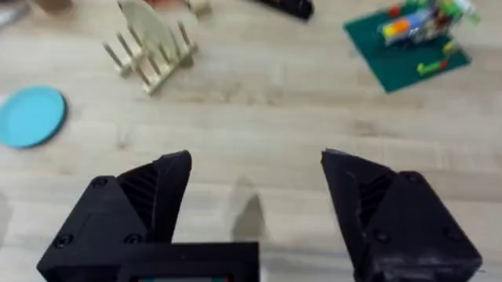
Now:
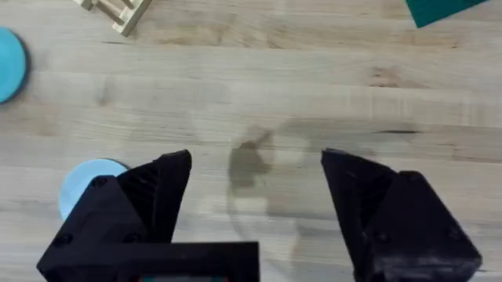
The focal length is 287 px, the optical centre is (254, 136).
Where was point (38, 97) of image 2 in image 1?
[67, 141]
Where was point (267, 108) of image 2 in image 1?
[266, 153]
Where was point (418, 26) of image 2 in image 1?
[386, 92]
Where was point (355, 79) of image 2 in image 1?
[340, 130]
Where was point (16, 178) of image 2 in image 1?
[26, 213]
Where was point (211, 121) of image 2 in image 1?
[216, 163]
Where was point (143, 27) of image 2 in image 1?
[166, 89]
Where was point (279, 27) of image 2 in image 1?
[276, 90]
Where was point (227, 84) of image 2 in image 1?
[232, 133]
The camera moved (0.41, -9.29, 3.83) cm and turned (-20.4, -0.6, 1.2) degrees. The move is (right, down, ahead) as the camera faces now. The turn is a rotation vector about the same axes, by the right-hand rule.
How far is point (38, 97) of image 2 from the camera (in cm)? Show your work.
Same point in image 1: (67, 141)
Lens distortion: small
Without the rotation = (67, 141) rotated by (20.4, 0.6, -1.2) degrees = (60, 40)
Shift in y = 40 - 97 = -57 px
Pixels from centre = 40 - 136 = -96 px
Depth = (focal length * move down - pixels from centre * move ahead) / shift = (287 * (-9.29) - (-96) * 3.83) / (-57) = (-2666.23 - (-367.68)) / (-57) = -2298.55 / (-57) = 40.3 cm
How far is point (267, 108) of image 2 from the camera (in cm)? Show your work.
Same point in image 1: (266, 153)
Lens distortion: small
Without the rotation = (266, 153) rotated by (20.4, 0.6, -1.2) degrees = (269, 48)
Shift in y = 48 - 108 = -60 px
Pixels from centre = 48 - 136 = -88 px
Depth = (focal length * move down - pixels from centre * move ahead) / shift = (287 * (-9.29) - (-88) * 3.83) / (-60) = (-2666.23 - (-337.04)) / (-60) = -2329.19 / (-60) = 38.8 cm
